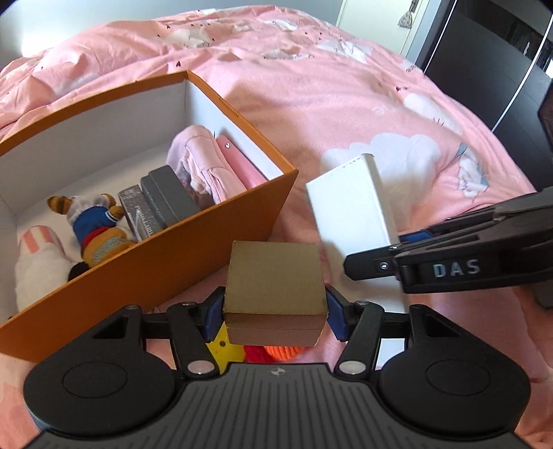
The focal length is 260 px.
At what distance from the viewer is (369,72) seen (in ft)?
1.382

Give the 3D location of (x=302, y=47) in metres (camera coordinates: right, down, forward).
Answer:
(0.076, -0.566, 0.647)

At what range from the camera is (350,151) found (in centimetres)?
25.2

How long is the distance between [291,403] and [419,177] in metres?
0.256

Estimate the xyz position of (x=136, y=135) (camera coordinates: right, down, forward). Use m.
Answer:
(-0.192, -0.130, 0.296)

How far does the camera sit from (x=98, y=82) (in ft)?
1.259

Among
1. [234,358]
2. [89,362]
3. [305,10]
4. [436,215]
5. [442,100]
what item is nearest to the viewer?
[89,362]

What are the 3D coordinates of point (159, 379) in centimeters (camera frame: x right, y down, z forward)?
(-3.0, 3.7, 5.2)

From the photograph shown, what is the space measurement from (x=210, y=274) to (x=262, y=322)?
13.9 centimetres

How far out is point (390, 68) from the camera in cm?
66.5

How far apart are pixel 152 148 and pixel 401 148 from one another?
329 mm

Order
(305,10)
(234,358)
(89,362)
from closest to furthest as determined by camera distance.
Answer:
(89,362)
(234,358)
(305,10)

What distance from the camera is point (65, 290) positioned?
117 millimetres

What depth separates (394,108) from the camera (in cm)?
27.4

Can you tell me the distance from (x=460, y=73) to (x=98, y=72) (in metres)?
2.108

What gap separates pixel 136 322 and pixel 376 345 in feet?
0.261

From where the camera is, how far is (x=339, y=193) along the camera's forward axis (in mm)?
188

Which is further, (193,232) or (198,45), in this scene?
(198,45)

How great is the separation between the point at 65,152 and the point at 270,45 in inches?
25.06

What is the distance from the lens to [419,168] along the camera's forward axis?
9.34 inches

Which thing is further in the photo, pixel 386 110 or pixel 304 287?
pixel 386 110

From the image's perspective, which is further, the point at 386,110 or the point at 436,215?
the point at 386,110

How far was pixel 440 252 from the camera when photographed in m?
0.097
